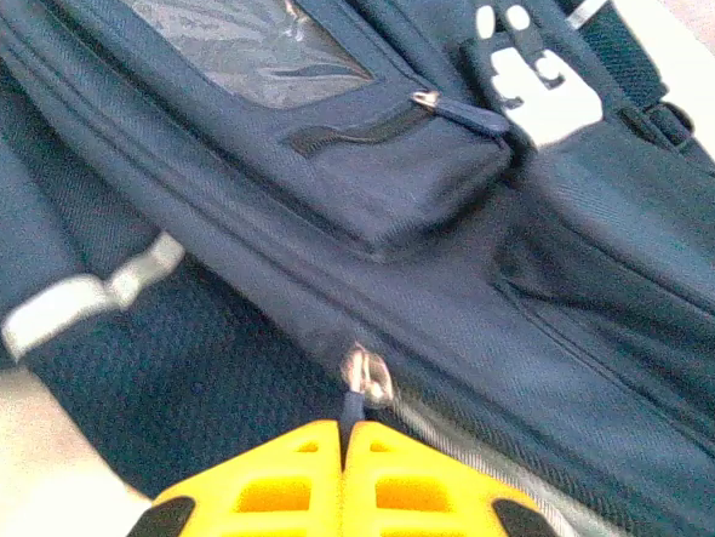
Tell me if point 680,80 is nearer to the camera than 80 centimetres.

yes

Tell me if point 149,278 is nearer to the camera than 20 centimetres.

yes

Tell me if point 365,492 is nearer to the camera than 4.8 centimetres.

no

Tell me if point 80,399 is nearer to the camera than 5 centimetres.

no

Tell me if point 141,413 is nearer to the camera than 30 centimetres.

yes

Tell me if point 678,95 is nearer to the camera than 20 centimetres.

no

